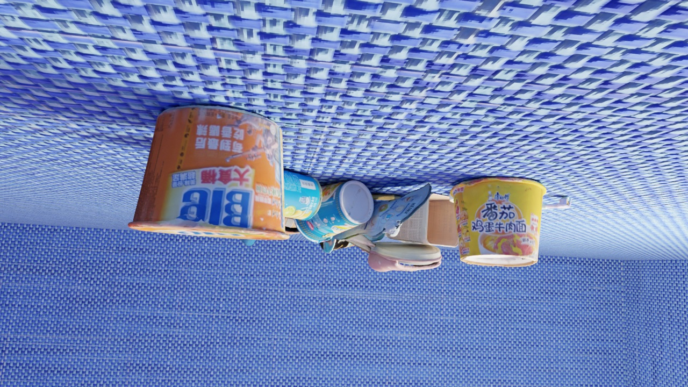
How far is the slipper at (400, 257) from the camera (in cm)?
96.7
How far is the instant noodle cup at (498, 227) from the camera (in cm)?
73.0
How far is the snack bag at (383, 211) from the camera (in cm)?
81.1
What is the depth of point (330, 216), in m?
0.752
